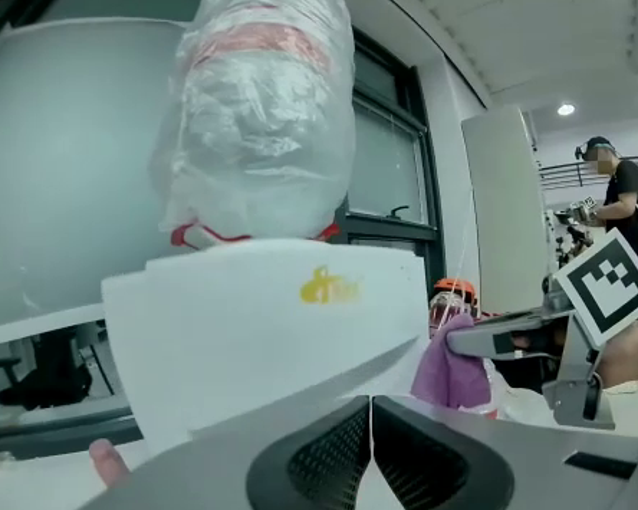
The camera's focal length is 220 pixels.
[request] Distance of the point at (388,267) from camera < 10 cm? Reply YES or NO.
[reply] NO
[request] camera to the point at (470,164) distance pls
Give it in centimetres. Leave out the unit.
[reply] 120.0
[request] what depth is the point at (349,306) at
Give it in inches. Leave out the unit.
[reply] 6.8
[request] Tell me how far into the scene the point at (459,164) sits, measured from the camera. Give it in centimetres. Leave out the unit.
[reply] 126.6
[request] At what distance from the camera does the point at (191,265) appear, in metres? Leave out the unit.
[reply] 0.120
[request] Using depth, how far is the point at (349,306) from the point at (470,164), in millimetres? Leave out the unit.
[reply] 1556
